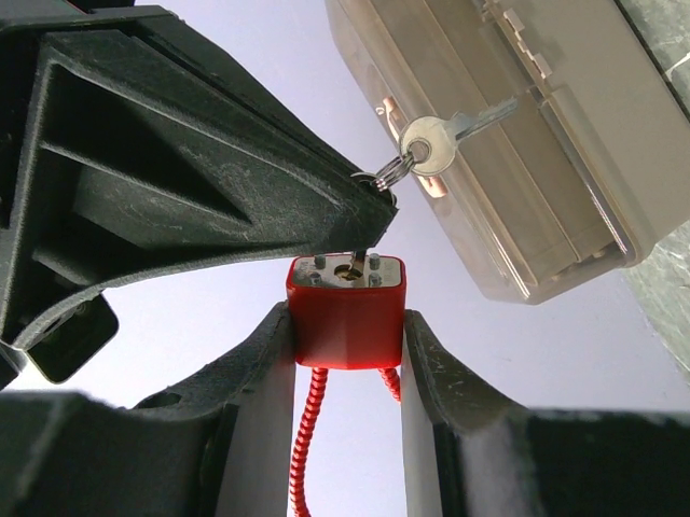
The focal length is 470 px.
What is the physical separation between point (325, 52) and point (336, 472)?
645 mm

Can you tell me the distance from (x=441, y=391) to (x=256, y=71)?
29.24 inches

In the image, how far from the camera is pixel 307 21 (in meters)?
0.73

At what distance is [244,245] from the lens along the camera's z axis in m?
0.13

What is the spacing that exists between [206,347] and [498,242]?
1.585 feet

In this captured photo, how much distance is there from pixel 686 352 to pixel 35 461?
76.3 centimetres

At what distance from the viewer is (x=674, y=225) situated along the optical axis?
15.16 inches

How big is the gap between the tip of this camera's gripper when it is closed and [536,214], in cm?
31.4

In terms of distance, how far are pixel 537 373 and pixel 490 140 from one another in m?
0.41

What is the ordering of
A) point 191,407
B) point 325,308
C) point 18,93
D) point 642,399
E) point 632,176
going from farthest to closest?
point 642,399
point 632,176
point 325,308
point 18,93
point 191,407

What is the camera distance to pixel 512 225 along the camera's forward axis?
1.340ft

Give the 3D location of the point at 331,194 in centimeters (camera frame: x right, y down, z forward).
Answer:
(-0.3, -1.6, 11.4)

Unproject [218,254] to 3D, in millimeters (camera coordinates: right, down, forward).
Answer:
(-34, -1, 130)

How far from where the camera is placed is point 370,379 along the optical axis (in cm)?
70.4

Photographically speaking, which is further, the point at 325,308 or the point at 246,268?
the point at 246,268

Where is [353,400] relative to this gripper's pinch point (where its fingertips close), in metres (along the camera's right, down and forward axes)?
(0.009, 0.196, 0.555)

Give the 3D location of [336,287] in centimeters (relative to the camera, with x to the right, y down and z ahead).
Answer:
(-0.2, 0.8, 12.6)

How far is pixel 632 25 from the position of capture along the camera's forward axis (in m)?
0.40

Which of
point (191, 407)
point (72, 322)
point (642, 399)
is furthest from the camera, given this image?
point (642, 399)

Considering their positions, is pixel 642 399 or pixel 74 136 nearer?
pixel 74 136

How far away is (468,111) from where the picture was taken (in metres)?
0.42

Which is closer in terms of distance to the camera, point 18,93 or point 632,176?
point 18,93

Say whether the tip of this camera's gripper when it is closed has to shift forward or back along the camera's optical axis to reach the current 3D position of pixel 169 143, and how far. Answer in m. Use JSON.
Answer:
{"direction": "back", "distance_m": 0.031}

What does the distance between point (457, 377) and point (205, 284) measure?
2.205 feet

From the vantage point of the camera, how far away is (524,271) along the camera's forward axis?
0.40m

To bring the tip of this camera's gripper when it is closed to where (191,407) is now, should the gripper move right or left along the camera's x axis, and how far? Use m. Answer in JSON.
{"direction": "left", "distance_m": 0.027}

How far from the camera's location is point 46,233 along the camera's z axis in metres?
0.13
